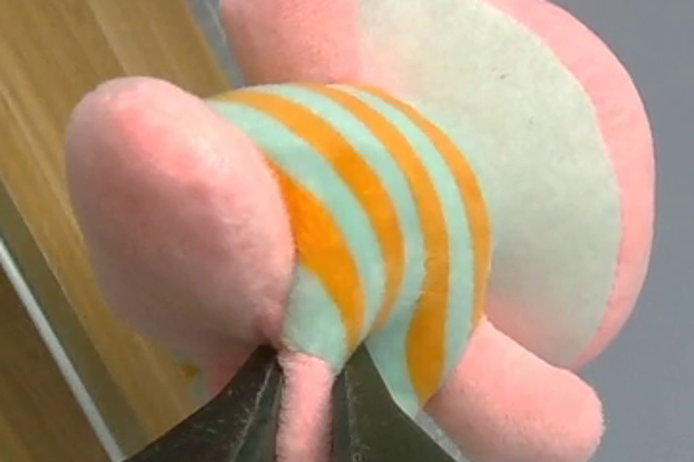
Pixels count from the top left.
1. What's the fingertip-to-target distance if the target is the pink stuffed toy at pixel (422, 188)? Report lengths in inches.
1.5in.
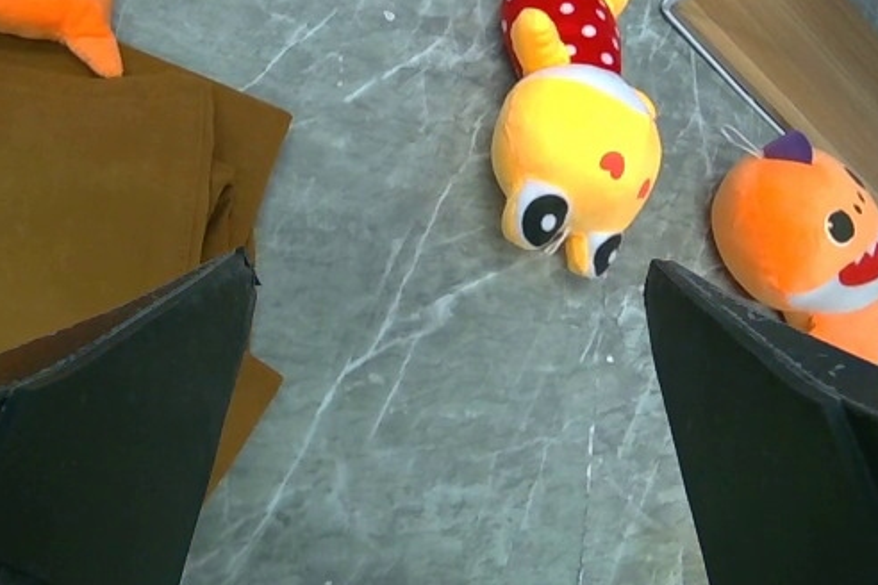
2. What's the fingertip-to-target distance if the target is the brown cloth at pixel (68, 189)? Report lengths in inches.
7.3in.
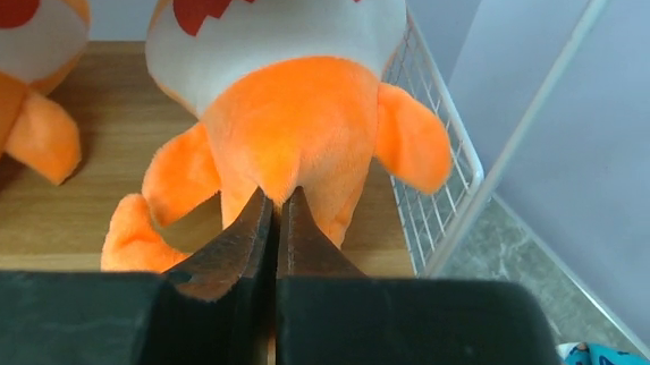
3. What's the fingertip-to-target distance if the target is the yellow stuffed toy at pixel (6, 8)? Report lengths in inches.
6.2in.
